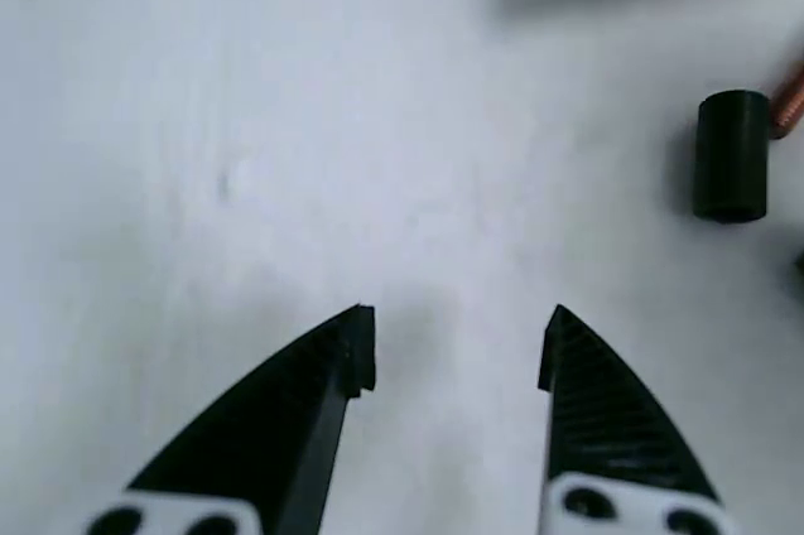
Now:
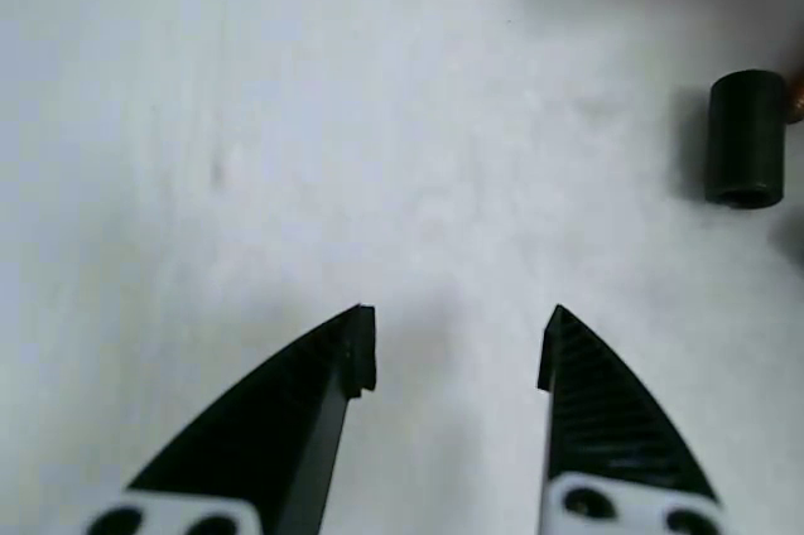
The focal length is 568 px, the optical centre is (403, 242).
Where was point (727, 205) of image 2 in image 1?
[714, 220]
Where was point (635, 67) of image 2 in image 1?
[627, 86]
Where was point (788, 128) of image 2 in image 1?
[772, 145]
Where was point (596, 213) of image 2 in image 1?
[588, 226]
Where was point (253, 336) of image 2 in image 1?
[254, 340]
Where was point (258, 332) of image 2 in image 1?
[259, 336]
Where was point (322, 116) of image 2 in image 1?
[325, 128]
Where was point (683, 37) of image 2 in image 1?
[673, 58]
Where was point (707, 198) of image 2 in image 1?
[694, 213]
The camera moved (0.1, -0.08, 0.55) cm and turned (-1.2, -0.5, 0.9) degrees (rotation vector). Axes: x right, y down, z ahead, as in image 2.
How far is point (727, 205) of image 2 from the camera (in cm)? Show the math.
In image 1: (714, 220)
Lens distortion: small
Corrected for the turn = (714, 220) rotated by (1.2, 0.5, -0.9) degrees = (720, 203)
Shift in x = 720 - 727 = -7 px, too small to triangulate
Depth by eye: about 15.5 cm
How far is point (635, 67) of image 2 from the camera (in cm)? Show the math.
In image 1: (627, 86)
Lens distortion: small
Corrected for the turn = (627, 86) rotated by (1.2, 0.5, -0.9) degrees = (632, 69)
Shift in x = 632 - 635 = -3 px, too small to triangulate
Depth by eye: about 17.6 cm
